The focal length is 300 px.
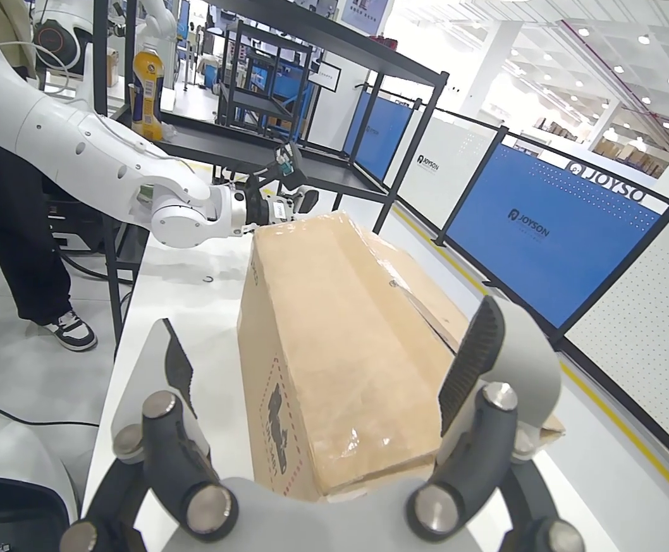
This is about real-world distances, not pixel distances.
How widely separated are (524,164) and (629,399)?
187.3 centimetres

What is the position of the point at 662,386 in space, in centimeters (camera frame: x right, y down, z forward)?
(189.8, 63.3, 161.8)

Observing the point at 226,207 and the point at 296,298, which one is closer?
the point at 296,298

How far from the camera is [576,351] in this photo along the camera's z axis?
205.6cm

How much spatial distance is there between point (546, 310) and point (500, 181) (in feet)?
3.925

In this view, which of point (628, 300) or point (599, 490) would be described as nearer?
point (599, 490)

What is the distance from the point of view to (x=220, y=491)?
5.8 cm

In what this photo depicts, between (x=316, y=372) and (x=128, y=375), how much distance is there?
0.258 m

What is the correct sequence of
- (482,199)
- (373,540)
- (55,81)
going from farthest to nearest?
(482,199)
(55,81)
(373,540)

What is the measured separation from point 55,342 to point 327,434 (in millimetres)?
1222

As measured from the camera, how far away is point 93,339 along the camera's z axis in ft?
3.280

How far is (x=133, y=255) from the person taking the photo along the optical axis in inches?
32.06

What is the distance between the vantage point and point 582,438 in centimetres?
142.4

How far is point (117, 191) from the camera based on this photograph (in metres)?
0.393

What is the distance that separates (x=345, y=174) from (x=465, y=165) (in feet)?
7.918

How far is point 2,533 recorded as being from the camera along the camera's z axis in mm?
376

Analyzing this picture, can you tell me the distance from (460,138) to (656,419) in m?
2.663

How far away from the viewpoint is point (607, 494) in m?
1.192

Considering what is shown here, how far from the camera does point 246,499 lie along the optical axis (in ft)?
0.196

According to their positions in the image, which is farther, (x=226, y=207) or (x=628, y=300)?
(x=628, y=300)

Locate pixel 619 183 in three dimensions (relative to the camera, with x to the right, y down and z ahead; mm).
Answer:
(1891, -611, 1954)

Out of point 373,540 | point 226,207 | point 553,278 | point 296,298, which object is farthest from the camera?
point 553,278

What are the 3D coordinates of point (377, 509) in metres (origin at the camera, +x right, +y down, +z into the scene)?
(0.008, 0.047, 0.058)
